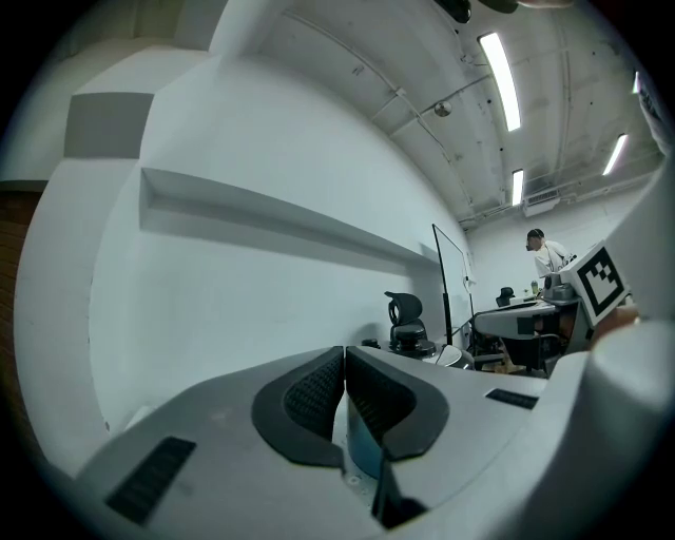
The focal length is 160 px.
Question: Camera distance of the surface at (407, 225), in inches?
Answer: 45.7 inches.

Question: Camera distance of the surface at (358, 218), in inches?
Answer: 30.6 inches.

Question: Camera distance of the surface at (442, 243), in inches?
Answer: 47.4 inches.

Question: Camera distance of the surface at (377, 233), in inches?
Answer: 33.7 inches.

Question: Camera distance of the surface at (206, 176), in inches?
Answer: 14.5 inches.

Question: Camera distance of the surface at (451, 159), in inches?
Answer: 78.2 inches.

